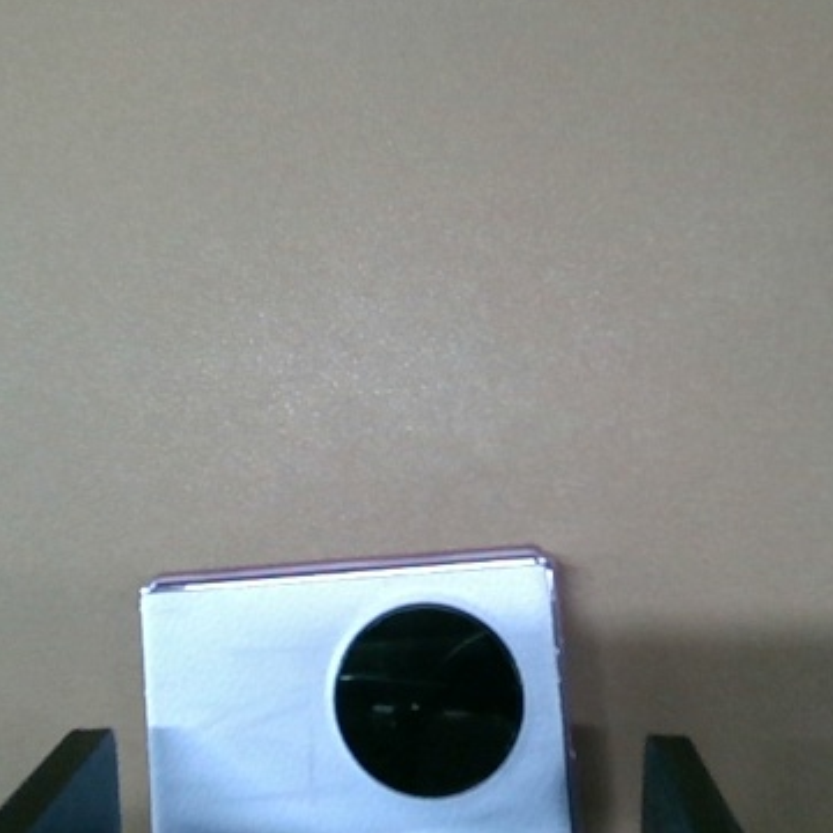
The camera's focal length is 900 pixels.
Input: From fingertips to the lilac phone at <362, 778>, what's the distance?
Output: About 2.0 cm from the lilac phone at <362, 778>.
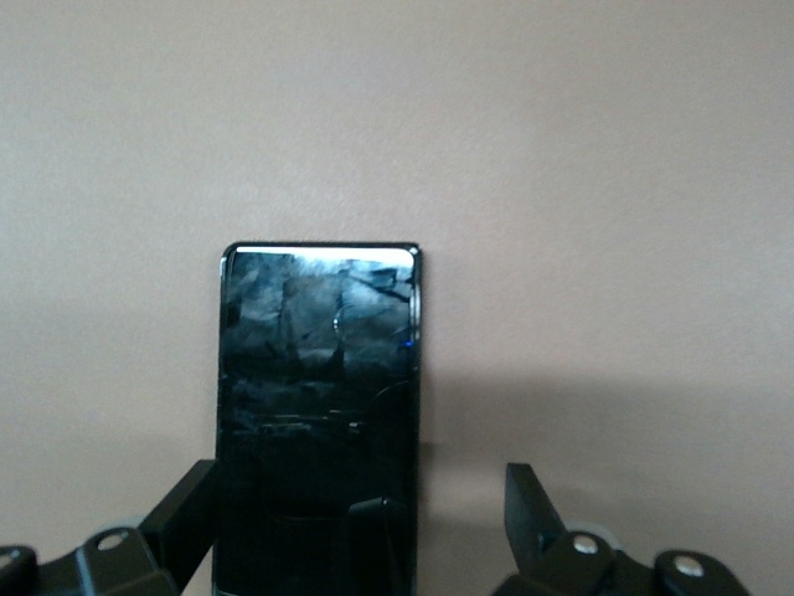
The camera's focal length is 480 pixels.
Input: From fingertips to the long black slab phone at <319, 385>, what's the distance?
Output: About 3.5 cm from the long black slab phone at <319, 385>.
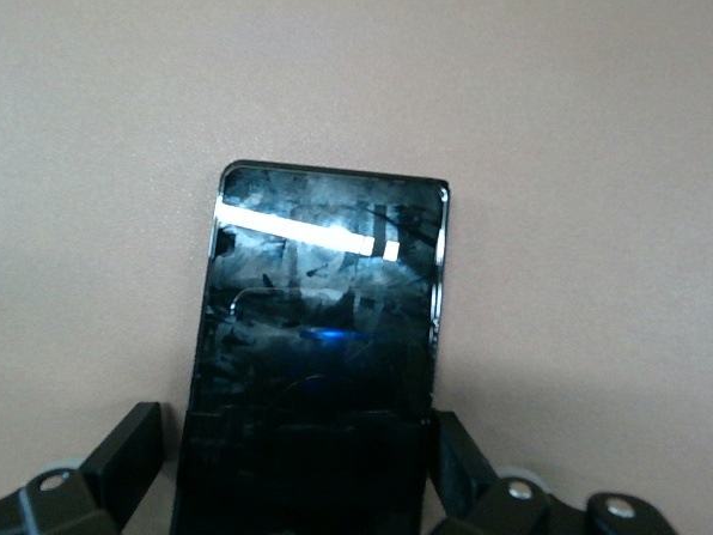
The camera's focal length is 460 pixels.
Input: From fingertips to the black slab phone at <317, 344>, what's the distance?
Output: About 4.2 cm from the black slab phone at <317, 344>.
